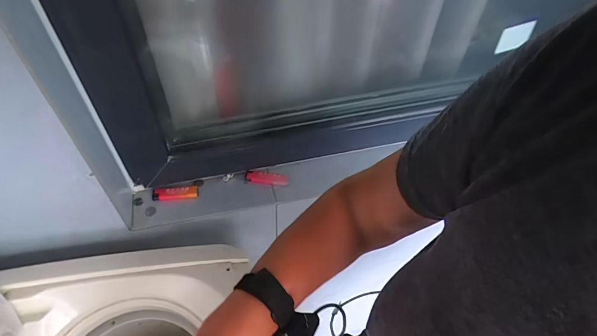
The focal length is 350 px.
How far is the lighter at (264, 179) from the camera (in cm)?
64.4
